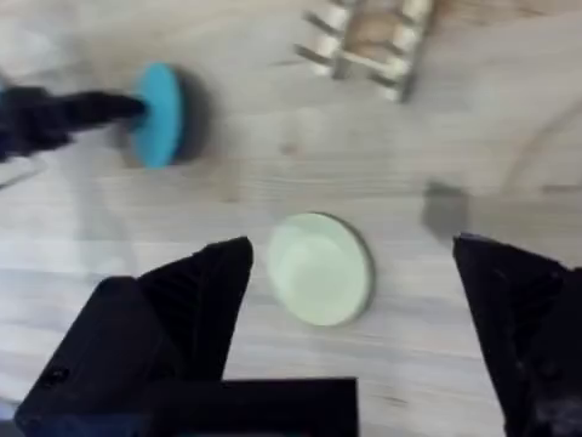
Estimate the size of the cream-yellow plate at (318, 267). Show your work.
True size ≈ 11.7 cm
Edges: (320, 213), (320, 325)
Size in pixels = 325 − 213 = 112 px
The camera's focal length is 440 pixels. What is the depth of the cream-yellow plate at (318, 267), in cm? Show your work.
Depth = focal length × true size ÷ size in pixels = 440 × 11.7 ÷ 112 = 46.0 cm
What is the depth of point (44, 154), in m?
0.610
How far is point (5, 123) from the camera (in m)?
0.433
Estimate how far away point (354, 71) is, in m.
0.413
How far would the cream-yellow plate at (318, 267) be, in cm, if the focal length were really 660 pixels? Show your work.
Depth = focal length × true size ÷ size in pixels = 660 × 11.7 ÷ 112 = 68.9 cm
